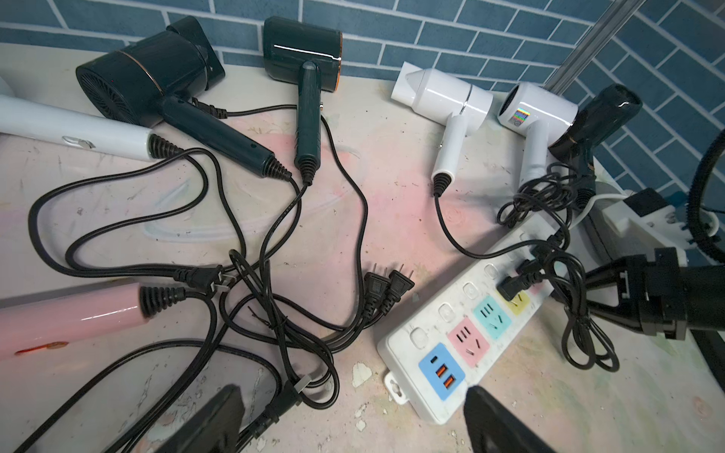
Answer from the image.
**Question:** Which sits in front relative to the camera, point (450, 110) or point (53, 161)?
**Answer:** point (53, 161)

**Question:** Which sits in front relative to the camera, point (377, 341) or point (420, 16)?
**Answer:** point (377, 341)

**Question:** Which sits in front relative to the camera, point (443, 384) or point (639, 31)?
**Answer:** point (443, 384)

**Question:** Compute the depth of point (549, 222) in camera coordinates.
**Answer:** 34.0 cm

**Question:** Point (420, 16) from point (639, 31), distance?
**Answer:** 44.8 cm

